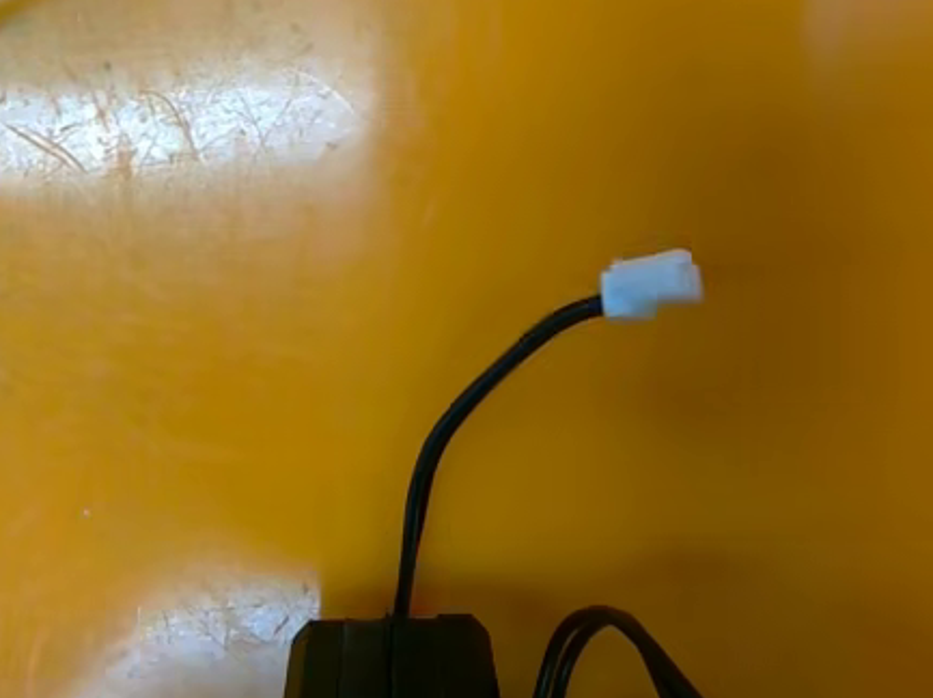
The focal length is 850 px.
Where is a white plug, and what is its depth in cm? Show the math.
Position in the image: (641, 287)
Endpoints: (603, 295), (702, 275)
Apparent size = √((702 - 603)² + (295 - 275)²) = 101 px
True size ≈ 1.2 cm
Distance from the camera = focal length × true size / apparent size = 850 × 1.2 / 101 = 10.1 cm
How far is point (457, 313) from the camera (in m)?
0.101
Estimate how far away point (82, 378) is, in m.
0.104
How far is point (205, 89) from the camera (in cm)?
9.8
